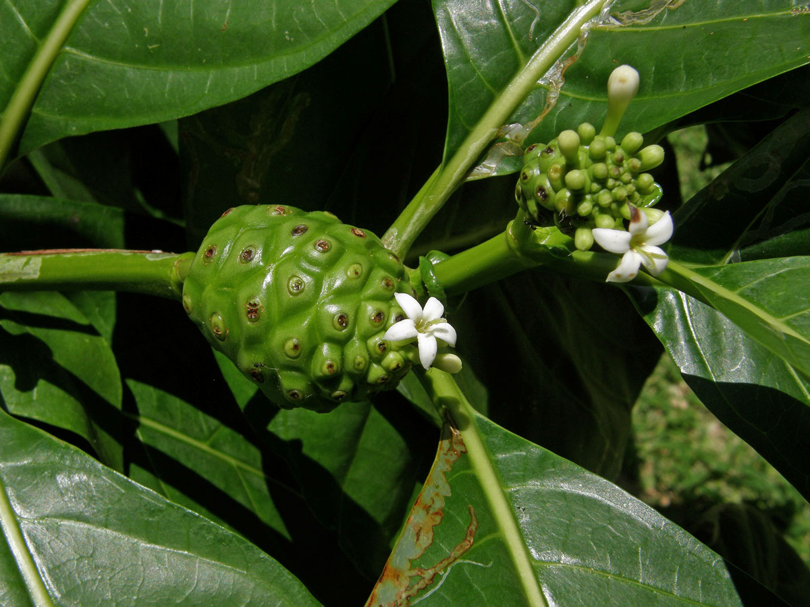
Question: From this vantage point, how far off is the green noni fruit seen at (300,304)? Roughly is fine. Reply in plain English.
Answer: Along the camera's viewing axis, the green noni fruit seen at (300,304) is 26 centimeters out.

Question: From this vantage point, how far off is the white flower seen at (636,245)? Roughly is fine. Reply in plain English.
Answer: Along the camera's viewing axis, the white flower seen at (636,245) is 25 centimeters out.

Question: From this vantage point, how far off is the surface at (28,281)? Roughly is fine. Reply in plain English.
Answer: Along the camera's viewing axis, the surface at (28,281) is 29 centimeters out.

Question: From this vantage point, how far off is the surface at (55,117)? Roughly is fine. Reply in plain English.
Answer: Along the camera's viewing axis, the surface at (55,117) is 31 centimeters out.

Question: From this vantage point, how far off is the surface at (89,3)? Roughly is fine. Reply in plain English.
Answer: Along the camera's viewing axis, the surface at (89,3) is 30 centimeters out.

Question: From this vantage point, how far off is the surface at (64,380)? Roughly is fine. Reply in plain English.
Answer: Along the camera's viewing axis, the surface at (64,380) is 33 centimeters out.

